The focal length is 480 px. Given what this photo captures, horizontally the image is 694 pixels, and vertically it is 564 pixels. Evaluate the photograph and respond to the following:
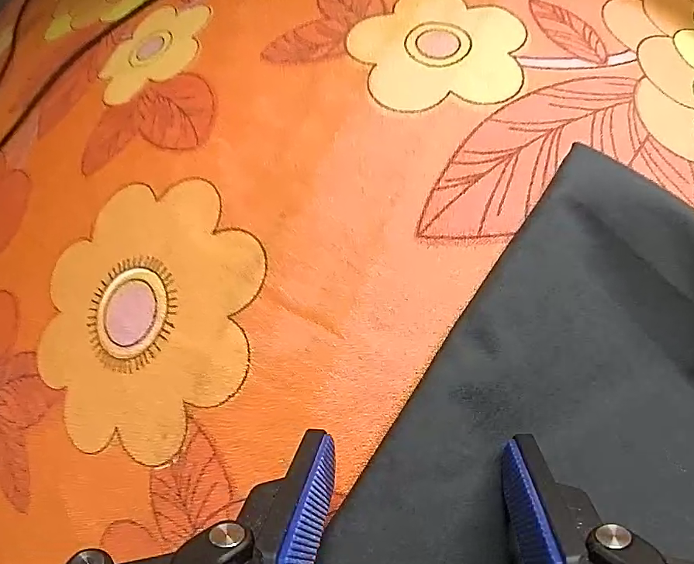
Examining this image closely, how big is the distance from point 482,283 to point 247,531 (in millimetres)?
93

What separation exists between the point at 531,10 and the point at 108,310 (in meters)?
0.22

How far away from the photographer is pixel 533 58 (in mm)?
167

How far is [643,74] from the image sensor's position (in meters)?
0.16

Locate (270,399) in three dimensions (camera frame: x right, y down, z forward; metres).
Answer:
(-0.025, 0.036, 0.145)

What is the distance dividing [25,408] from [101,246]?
0.08 meters

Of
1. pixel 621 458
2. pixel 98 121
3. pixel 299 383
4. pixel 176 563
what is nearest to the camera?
pixel 176 563

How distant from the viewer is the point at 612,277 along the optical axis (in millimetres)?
122

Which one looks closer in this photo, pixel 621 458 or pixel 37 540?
pixel 621 458

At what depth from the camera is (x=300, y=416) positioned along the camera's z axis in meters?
0.14

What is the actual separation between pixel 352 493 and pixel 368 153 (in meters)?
0.11

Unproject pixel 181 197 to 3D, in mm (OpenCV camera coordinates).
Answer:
(-65, -33, 176)

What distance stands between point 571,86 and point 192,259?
15.8cm

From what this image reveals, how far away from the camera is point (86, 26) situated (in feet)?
0.81

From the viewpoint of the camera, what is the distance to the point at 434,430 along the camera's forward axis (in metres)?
0.12

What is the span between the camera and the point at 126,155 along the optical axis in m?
0.19

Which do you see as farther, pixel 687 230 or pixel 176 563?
pixel 687 230

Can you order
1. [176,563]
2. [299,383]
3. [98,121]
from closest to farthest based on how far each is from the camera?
1. [176,563]
2. [299,383]
3. [98,121]

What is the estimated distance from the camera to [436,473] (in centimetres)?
11.9

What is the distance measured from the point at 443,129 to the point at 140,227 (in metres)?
0.12

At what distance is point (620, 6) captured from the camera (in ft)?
0.56

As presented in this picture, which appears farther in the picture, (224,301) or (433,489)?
(224,301)

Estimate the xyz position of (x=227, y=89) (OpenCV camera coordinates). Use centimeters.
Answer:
(-5.3, -8.3, 19.0)
